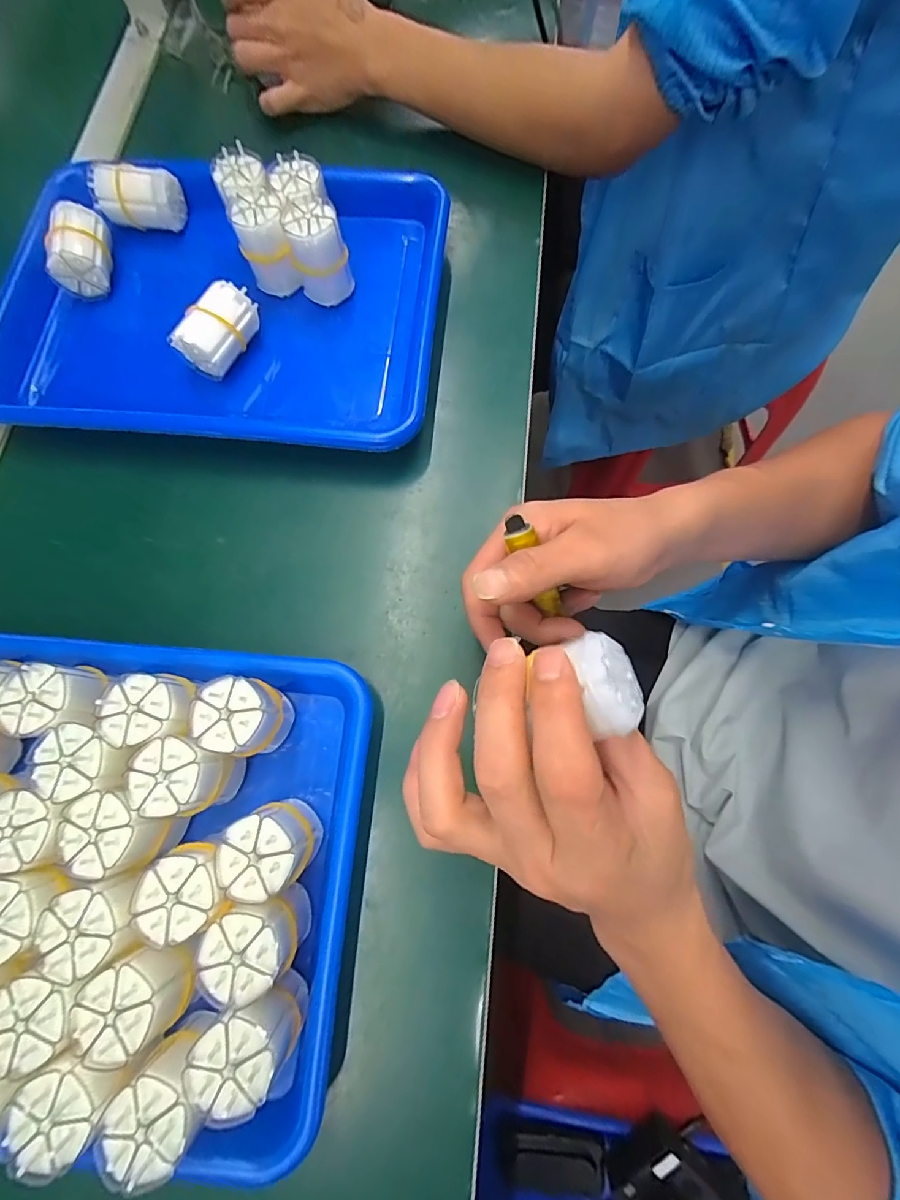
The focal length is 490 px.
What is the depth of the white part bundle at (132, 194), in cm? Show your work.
Opposite edges: (90, 191), (186, 202)
True size ≈ 8.0 cm
Apparent size = √((186 - 90)² + (202 - 191)²) = 97 px
Distance from the camera = focal length · true size / apparent size = 490 · 8.0 / 97 = 40.4 cm
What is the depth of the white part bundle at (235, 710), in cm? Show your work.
Opposite edges: (189, 716), (294, 716)
True size ≈ 6.0 cm
Apparent size = 294 - 189 = 105 px
Distance from the camera = focal length · true size / apparent size = 490 · 6.0 / 105 = 28.0 cm
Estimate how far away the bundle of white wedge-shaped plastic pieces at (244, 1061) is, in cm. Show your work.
Opposite edges: (184, 1088), (304, 1017)
True size ≈ 6.7 cm
Apparent size = √((304 - 184)² + (1088 - 1017)²) = 139 px
Distance from the camera = focal length · true size / apparent size = 490 · 6.7 / 139 = 23.6 cm
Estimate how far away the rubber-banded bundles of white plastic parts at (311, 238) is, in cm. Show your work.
Opposite edges: (288, 155), (335, 307)
True size ≈ 12.1 cm
Apparent size = √((335 - 288)² + (307 - 155)²) = 159 px
Distance from the camera = focal length · true size / apparent size = 490 · 12.1 / 159 = 37.3 cm
